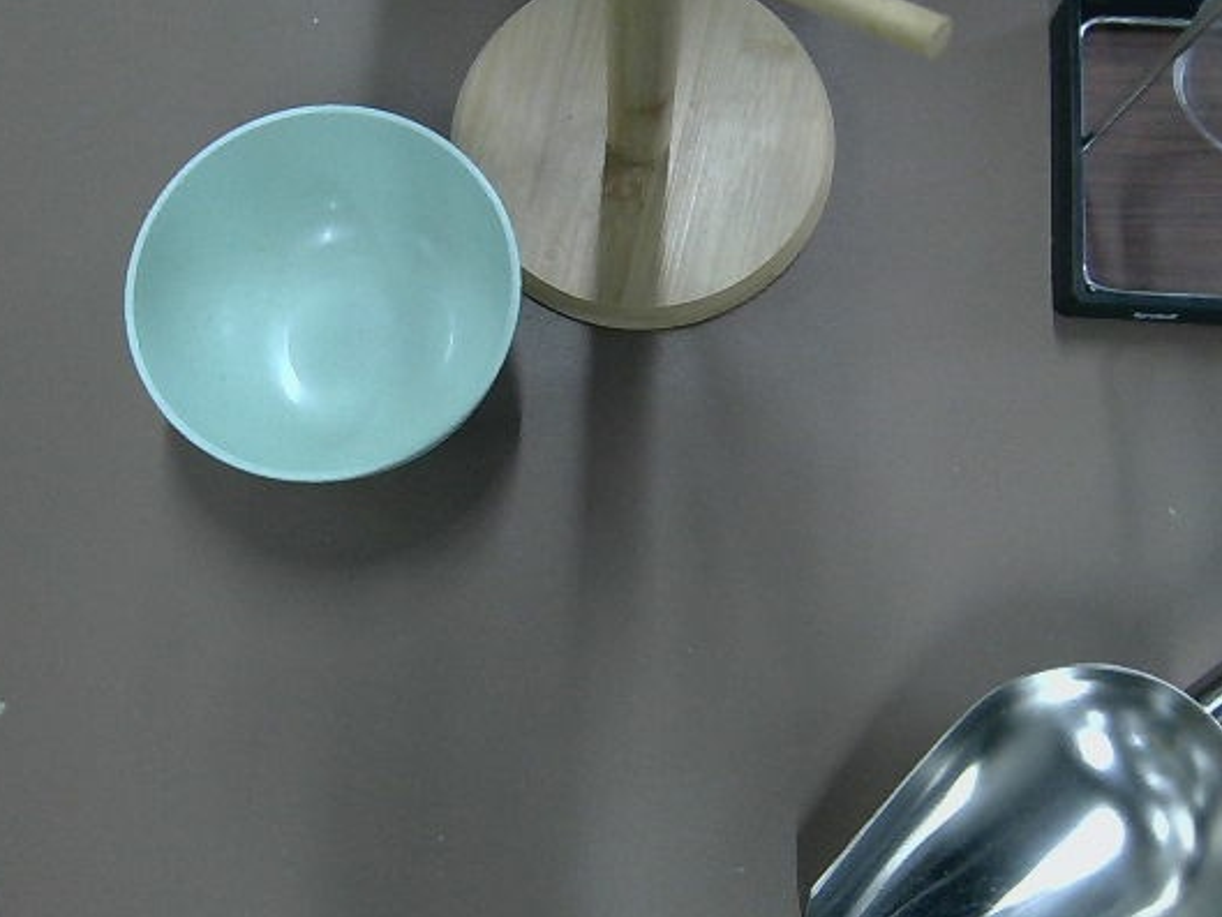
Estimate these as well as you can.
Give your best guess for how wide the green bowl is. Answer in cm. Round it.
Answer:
My estimate is 13 centimeters.
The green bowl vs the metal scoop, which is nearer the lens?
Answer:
Going with the metal scoop.
